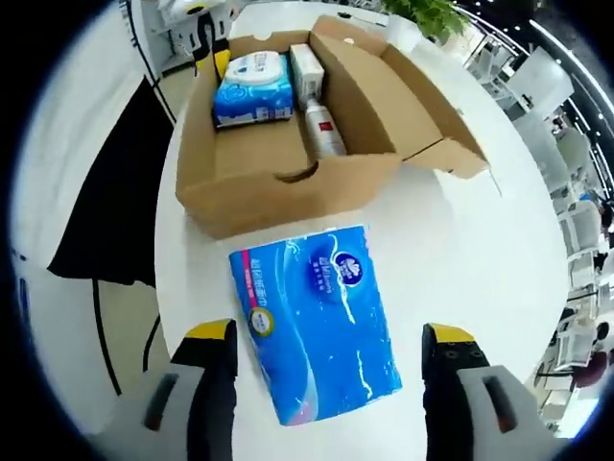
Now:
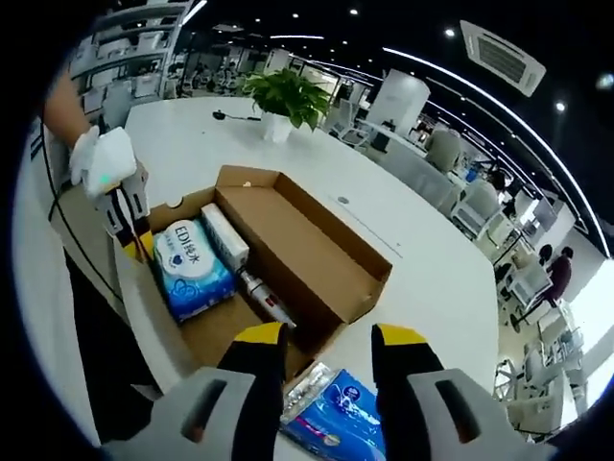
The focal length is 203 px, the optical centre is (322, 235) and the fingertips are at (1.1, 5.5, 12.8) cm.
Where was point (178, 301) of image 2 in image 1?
[223, 99]
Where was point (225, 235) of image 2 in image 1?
[303, 59]
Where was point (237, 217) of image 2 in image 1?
[325, 53]
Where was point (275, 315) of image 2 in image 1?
[321, 138]
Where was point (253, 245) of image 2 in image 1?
[329, 71]
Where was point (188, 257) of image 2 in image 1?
[254, 69]
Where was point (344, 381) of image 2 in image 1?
[350, 243]
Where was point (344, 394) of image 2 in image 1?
[336, 261]
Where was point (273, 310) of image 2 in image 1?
[321, 134]
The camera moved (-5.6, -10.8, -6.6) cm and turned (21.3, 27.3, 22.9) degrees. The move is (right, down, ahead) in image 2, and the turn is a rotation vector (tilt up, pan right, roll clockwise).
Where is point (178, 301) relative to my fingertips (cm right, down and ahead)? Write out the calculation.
Match in image 1: (223, 99)
Lens distortion: too large to triangulate
Depth ≈ 19.3 cm
Right of the camera ≈ -17.6 cm
Down from the camera ≈ 8.0 cm
From the fingertips = (right, down, depth) - fingertips = (-17.6, 8.0, 19.3) - (1.1, 5.5, 12.8) = (-18.7, 2.5, 6.5) cm
Between the fingers? no
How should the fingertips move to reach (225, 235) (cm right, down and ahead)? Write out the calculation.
Match in image 1: (303, 59)
Lens distortion: too large to triangulate
Depth ≈ 27.2 cm
Right of the camera ≈ -14.1 cm
Down from the camera ≈ 0.0 cm
From the fingertips = (right, down, depth) - fingertips = (-14.1, 0.0, 27.2) - (1.1, 5.5, 12.8) = (-15.2, -5.5, 14.4) cm
Between the fingers? no
